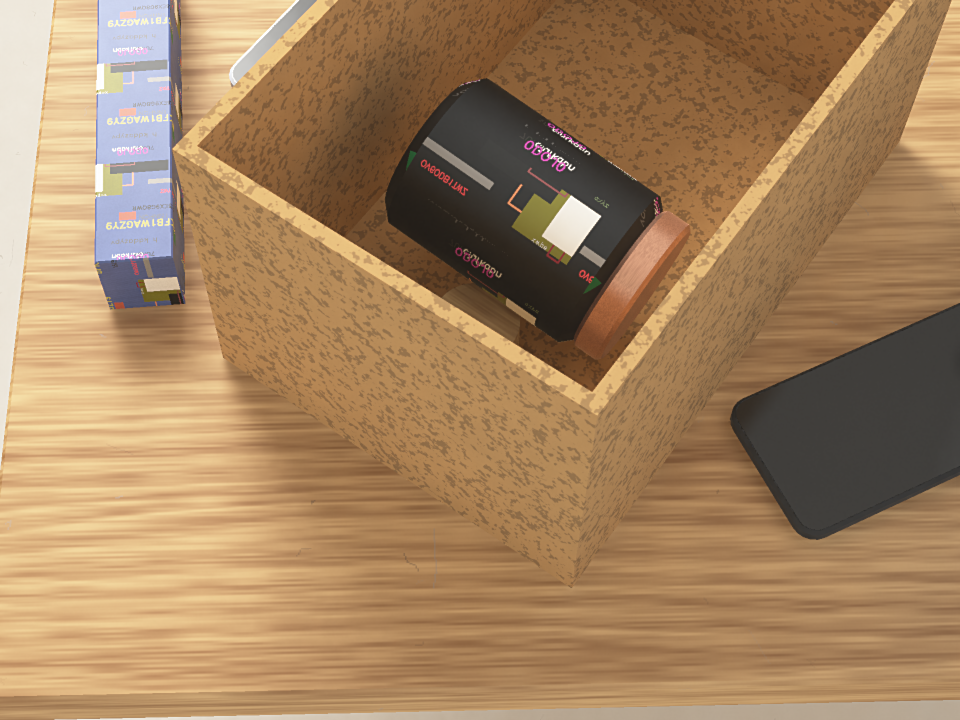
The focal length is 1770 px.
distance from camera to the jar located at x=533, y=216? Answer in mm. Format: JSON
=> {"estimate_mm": 760}
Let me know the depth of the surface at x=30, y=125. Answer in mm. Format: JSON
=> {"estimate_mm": 1651}
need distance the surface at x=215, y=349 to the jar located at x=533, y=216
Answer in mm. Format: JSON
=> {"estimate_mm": 181}
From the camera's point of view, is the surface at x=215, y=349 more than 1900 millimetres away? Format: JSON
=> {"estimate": false}
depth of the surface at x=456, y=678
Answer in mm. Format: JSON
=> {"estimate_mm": 768}
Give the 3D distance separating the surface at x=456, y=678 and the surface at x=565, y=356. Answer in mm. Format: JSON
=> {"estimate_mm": 166}
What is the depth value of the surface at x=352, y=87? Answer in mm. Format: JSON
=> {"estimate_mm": 788}
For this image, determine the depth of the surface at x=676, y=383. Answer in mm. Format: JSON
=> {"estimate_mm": 739}
